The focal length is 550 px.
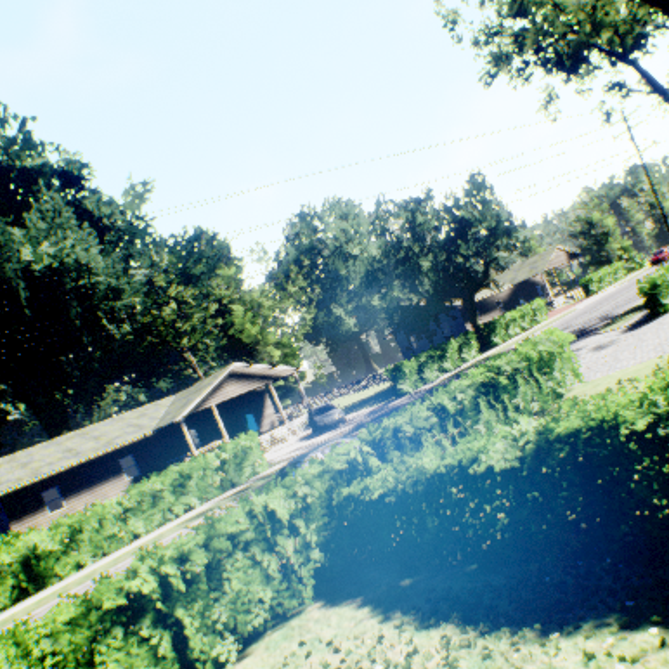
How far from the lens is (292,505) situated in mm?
9601

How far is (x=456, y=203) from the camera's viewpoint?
4348 centimetres

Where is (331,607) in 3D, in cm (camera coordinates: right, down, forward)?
(-2, 448, 885)

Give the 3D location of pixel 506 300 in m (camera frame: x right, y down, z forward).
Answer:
(20.56, -3.77, 64.45)

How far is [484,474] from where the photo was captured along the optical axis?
25.0 ft

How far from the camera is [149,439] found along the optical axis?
40.9 metres

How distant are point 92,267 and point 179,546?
46.6 m

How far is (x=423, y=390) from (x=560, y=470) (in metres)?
28.3

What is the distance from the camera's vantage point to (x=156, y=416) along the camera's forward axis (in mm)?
43013

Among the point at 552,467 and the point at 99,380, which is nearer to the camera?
the point at 552,467

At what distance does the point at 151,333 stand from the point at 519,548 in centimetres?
5339

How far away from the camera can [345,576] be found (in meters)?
9.91

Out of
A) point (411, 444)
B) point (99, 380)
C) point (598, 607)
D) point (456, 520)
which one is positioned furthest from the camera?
point (99, 380)

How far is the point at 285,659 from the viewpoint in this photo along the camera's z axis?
780 centimetres

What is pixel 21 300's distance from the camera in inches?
1988

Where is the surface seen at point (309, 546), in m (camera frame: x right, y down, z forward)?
(-0.45, 4.11, 10.51)

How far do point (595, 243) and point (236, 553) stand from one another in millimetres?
68340

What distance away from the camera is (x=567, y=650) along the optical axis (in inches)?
203

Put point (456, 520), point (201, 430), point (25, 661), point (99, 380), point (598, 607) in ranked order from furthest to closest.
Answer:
point (99, 380), point (201, 430), point (456, 520), point (25, 661), point (598, 607)

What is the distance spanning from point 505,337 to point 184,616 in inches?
1603

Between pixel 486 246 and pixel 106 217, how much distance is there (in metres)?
42.4

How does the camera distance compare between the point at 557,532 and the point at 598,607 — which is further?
the point at 557,532

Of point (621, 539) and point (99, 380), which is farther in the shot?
point (99, 380)
